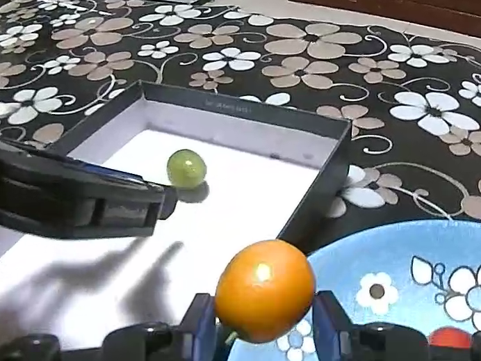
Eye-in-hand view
Along the image's vertical axis, the small round orange fruit @ (x=265, y=289) is displaced from the black flowered cloth @ (x=443, y=145) in this direction: down.
Carrying the black flowered cloth @ (x=443, y=145) to the small round orange fruit @ (x=265, y=289) means a horizontal move to the left in the frame.
Pushing the small round orange fruit @ (x=265, y=289) to the black flowered cloth @ (x=443, y=145) moves it, in depth from the camera, farther
